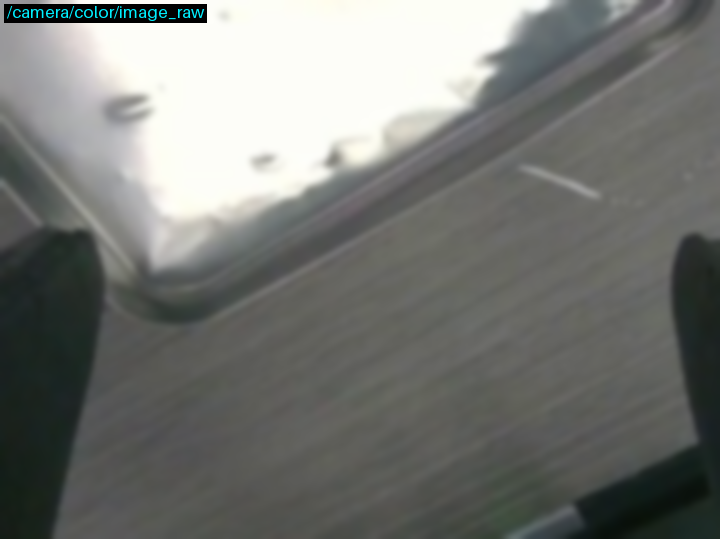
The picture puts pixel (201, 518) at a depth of thirty-five centimetres.
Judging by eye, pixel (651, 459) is thirty-four centimetres from the camera.
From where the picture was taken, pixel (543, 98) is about twenty-eight centimetres away.
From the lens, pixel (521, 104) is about twenty-eight centimetres away.
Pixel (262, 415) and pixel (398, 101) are eleven centimetres apart.
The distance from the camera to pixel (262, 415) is thirty-three centimetres.
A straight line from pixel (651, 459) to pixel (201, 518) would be fourteen centimetres long.
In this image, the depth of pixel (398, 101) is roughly twenty-eight centimetres.
